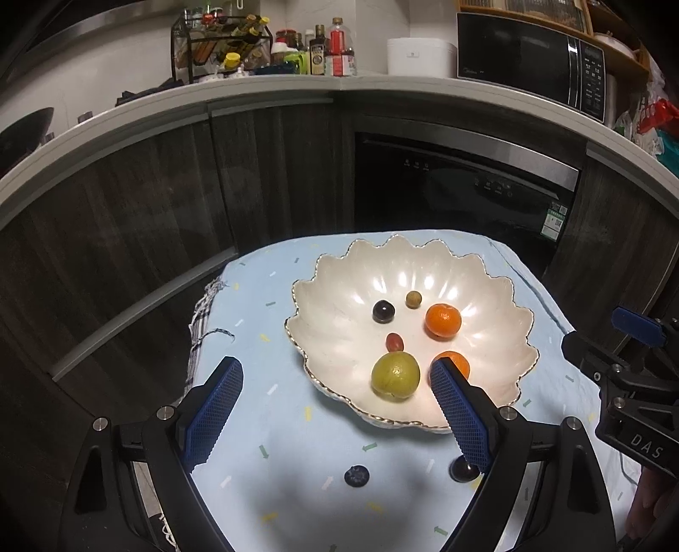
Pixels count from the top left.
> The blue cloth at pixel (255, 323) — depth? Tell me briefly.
0.336 meters, roughly.
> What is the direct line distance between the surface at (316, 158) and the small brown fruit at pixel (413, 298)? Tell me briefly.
It's about 0.502 meters.
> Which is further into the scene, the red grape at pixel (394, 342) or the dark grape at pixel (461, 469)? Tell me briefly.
That's the red grape.
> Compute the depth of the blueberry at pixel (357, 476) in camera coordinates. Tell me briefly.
Close to 0.184 meters.
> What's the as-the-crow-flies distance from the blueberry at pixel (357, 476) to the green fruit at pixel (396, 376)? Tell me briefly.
Best guess: 0.099 meters.
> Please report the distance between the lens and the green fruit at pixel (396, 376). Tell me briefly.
Estimated at 0.223 meters.
